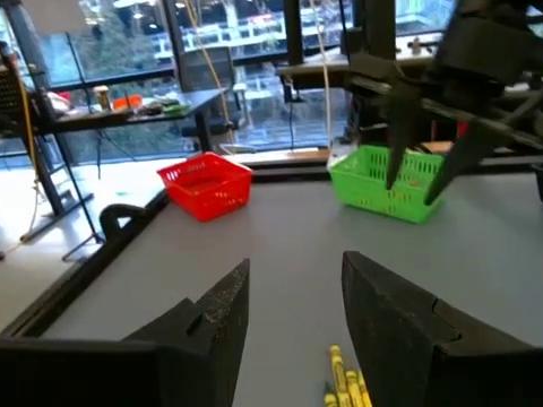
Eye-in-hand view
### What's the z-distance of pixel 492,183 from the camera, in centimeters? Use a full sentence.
The distance between the lens and pixel 492,183 is 55.8 cm.

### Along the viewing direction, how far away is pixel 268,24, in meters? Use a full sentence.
Seen from the camera, pixel 268,24 lies at a depth of 3.055 m.

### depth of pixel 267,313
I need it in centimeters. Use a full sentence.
Seen from the camera, pixel 267,313 lies at a depth of 36.9 cm.

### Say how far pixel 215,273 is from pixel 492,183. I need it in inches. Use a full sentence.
Measured in 3D, the distance from pixel 215,273 to pixel 492,183 is 16.9 in.

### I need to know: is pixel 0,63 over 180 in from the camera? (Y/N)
N.

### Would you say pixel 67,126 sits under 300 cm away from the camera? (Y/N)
Y.

